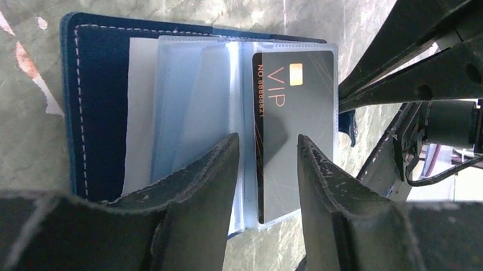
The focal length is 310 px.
Prompt: Is the gripper going to be short of the black credit card near (295,108) even after moving 4cm in the direction it points?
Response: no

Prompt: The black credit card near (295,108), left of the hand or right of it?
Response: right

Prompt: Say whether the navy card holder near (93,108) is less than 10cm from the pincer tips.
Response: yes

